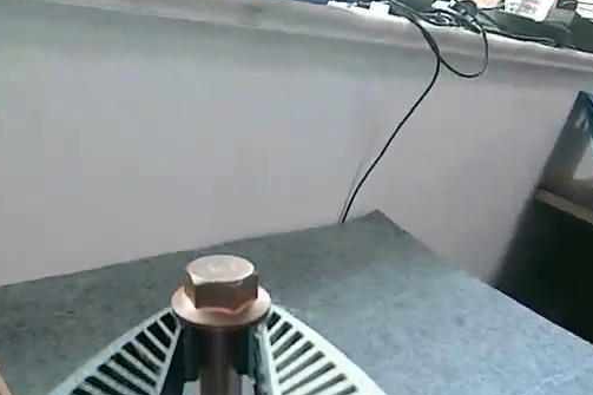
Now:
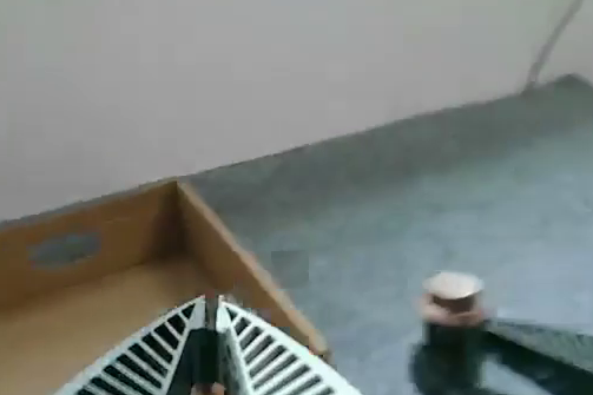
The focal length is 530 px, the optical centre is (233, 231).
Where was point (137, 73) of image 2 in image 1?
out of view
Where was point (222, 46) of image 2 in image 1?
[35, 154]
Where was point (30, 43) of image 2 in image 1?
out of view
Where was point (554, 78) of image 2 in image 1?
[363, 214]
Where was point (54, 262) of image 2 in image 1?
out of view
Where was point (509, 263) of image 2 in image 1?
out of view
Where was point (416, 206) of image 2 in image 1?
hidden
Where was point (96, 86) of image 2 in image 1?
out of view
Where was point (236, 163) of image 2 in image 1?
[47, 277]
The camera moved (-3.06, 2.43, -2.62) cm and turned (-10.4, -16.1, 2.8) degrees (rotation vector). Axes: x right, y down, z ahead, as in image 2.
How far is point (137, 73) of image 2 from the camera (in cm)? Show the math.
In image 1: out of view, so can't triangulate
Estimated depth: about 43.7 cm
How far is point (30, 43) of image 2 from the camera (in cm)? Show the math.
In image 1: out of view, so can't triangulate
Estimated depth: about 39.1 cm
